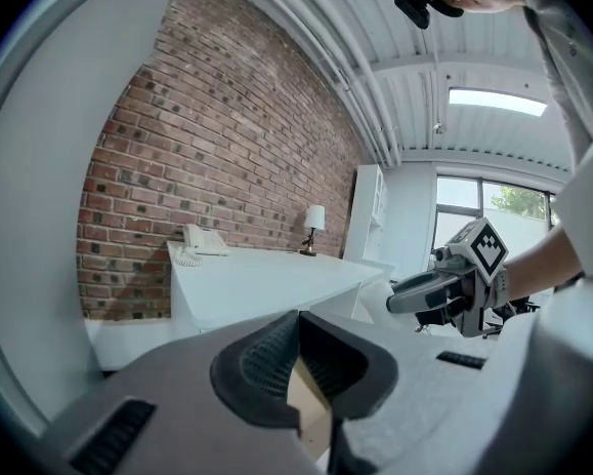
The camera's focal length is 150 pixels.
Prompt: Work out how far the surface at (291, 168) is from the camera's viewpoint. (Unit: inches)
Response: 41.2 in

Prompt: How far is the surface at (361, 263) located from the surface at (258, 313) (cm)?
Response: 165.1 cm

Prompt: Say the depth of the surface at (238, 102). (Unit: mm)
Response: 657 mm

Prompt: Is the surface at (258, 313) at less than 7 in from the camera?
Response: no

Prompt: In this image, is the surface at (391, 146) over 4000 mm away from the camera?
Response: no

